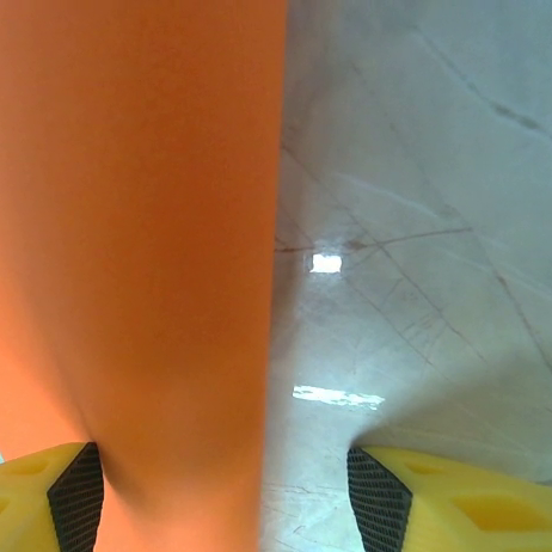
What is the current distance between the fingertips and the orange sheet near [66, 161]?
6.4 cm
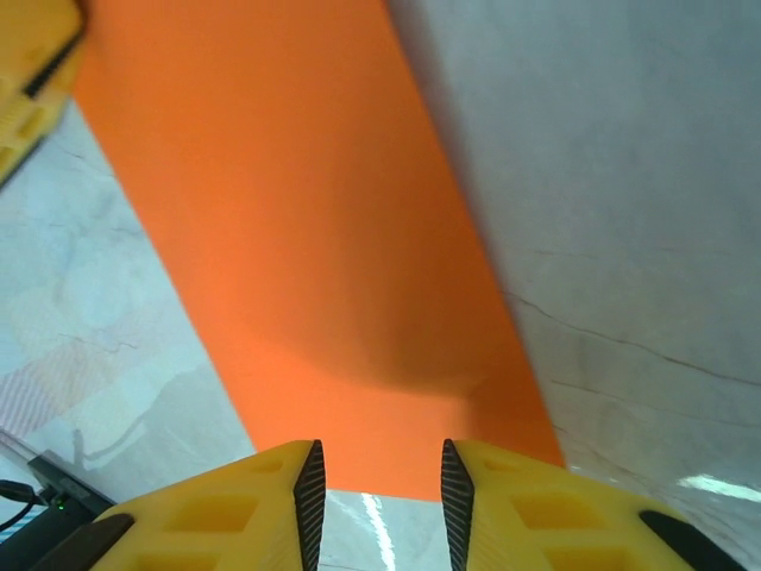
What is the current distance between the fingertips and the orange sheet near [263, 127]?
7.0 cm
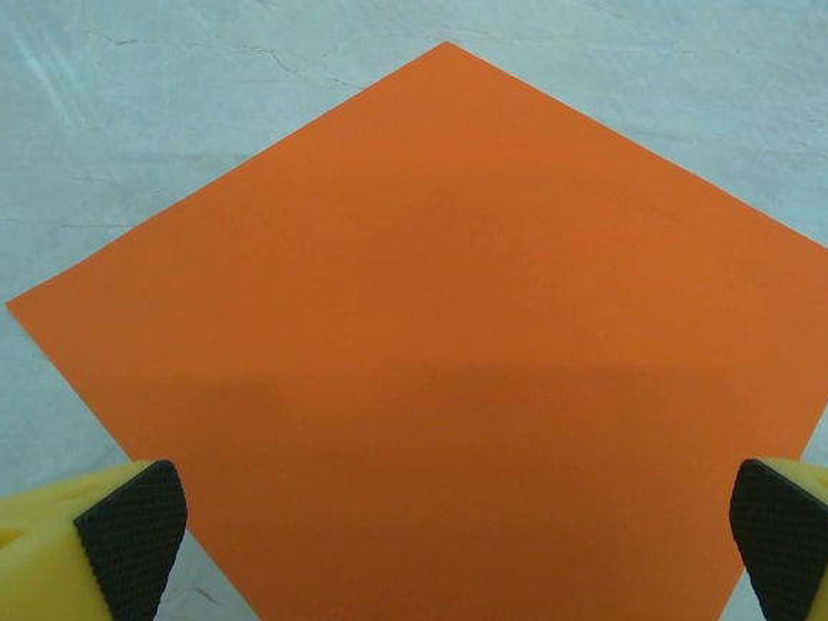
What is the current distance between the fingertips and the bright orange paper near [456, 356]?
6.9 cm
